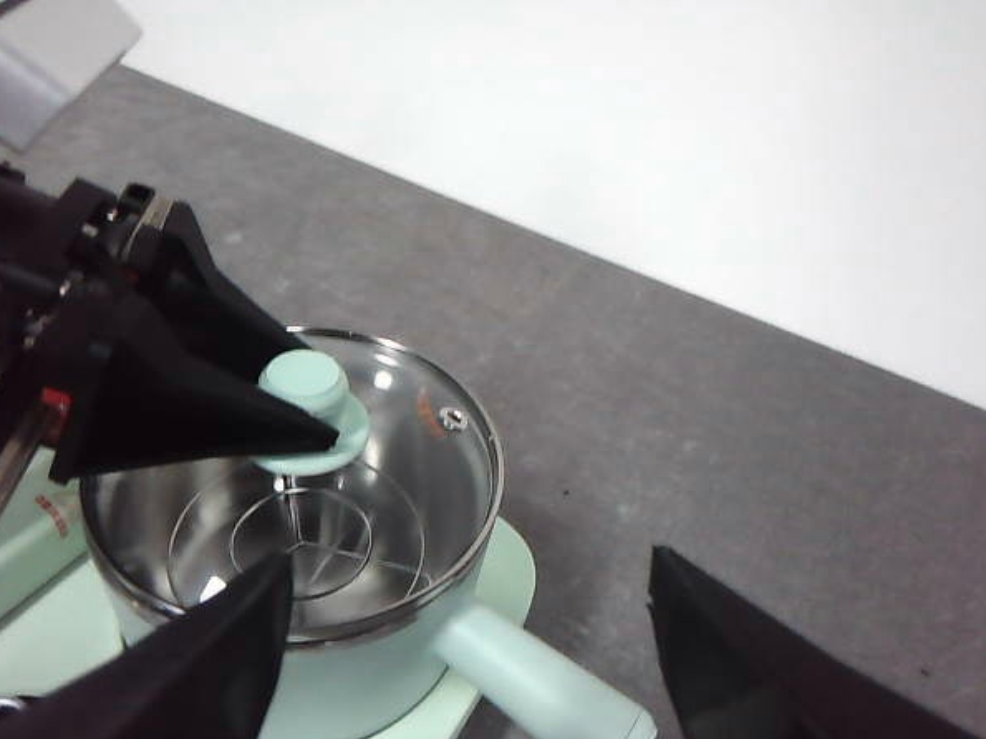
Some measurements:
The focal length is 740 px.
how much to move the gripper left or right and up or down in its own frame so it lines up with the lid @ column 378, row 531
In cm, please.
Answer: Move the gripper 4.1 cm to the left and 10.2 cm down.
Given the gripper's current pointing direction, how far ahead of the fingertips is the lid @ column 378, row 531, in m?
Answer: Close to 0.179 m.
